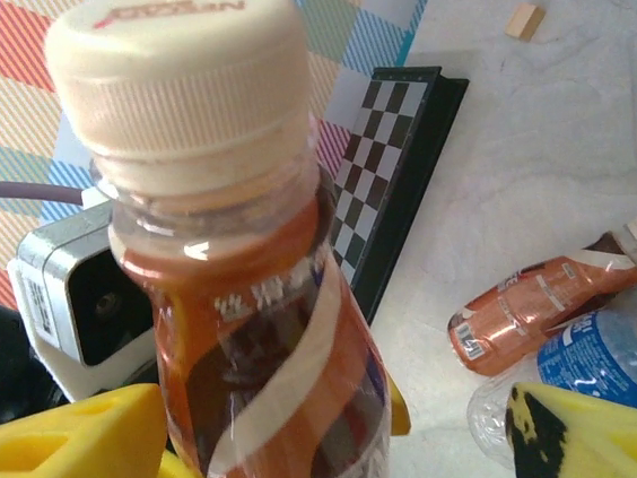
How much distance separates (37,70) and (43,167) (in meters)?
0.124

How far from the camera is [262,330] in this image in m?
0.080

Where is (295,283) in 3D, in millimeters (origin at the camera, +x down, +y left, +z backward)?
(8, 4, -80)

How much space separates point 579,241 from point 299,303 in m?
0.322

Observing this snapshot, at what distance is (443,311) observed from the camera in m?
0.454

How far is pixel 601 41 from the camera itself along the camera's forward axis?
35.3 centimetres

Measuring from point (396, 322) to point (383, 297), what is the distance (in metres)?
0.048

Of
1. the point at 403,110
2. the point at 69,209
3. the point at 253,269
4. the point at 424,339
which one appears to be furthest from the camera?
the point at 69,209

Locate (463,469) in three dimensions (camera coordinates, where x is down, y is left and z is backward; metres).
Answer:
(0.202, -0.127, -0.383)

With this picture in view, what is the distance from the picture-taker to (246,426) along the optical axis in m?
0.086

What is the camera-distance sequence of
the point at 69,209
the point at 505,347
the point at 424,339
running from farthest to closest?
the point at 69,209
the point at 424,339
the point at 505,347

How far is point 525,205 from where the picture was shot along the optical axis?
38.7 centimetres

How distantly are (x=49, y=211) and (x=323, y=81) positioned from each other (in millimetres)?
439

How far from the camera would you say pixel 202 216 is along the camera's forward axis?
2.66 inches

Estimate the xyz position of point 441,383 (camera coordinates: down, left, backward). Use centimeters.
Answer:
(14.2, -12.1, -43.3)

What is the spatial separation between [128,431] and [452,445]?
391 mm

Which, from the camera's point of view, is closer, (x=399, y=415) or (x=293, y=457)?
(x=293, y=457)

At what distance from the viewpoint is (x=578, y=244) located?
33.2cm

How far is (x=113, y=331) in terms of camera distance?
0.471 ft

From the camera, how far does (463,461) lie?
38.5cm

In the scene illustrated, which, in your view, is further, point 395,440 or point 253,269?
point 395,440

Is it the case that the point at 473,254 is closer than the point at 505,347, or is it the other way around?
the point at 505,347

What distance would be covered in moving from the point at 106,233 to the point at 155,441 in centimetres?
6.8
